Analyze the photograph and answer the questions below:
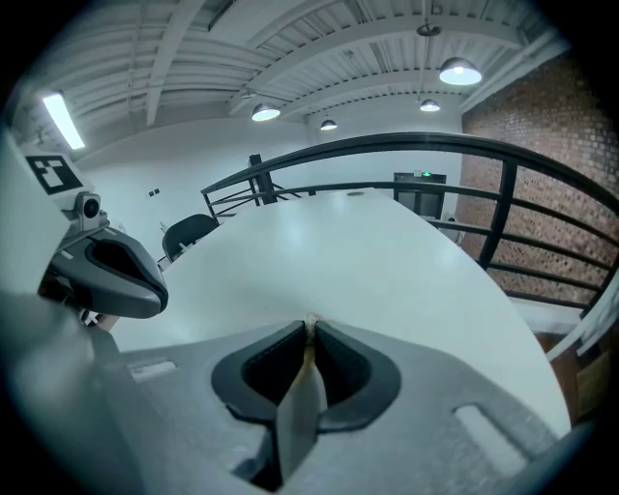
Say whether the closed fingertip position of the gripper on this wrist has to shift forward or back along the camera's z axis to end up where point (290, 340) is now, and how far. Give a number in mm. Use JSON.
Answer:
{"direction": "back", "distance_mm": 21}

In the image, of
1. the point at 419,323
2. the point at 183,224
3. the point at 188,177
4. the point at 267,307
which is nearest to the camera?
the point at 419,323

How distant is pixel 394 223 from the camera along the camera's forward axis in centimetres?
25.3

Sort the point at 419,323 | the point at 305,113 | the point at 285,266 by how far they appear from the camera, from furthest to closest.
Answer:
1. the point at 305,113
2. the point at 285,266
3. the point at 419,323

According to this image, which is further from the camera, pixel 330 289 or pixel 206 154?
pixel 206 154

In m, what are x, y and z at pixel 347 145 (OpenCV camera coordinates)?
(0.178, -0.493, 0.597)

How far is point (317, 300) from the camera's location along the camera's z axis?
14.6 cm

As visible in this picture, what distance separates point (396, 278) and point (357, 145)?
26.98 inches

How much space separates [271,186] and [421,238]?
1084 millimetres

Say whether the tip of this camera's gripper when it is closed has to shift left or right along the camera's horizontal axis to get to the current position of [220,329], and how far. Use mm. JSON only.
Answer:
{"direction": "left", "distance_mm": 88}

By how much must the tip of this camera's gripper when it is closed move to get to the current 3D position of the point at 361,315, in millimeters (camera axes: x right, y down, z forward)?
(52, 6, 13)

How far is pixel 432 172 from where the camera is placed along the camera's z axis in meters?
3.534

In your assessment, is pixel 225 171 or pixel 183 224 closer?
pixel 183 224

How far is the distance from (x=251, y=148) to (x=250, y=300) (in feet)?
14.381

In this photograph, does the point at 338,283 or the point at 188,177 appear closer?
the point at 338,283

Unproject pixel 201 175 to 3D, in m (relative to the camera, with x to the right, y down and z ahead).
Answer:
(-2.336, -1.603, 2.547)

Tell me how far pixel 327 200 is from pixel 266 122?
4663 millimetres

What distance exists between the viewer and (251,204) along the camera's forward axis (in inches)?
128.18

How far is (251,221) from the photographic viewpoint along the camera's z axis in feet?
1.480

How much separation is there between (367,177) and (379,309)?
5.528m

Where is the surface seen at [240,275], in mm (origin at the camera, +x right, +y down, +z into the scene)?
(-106, 39, 210)

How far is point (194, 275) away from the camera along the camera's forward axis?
236 millimetres

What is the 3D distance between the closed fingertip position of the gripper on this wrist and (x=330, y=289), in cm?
5.7

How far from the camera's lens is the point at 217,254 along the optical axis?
11.47 inches

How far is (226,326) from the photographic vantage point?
133 mm

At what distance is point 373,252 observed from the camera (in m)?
0.193

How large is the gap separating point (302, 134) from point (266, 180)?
16.116 feet
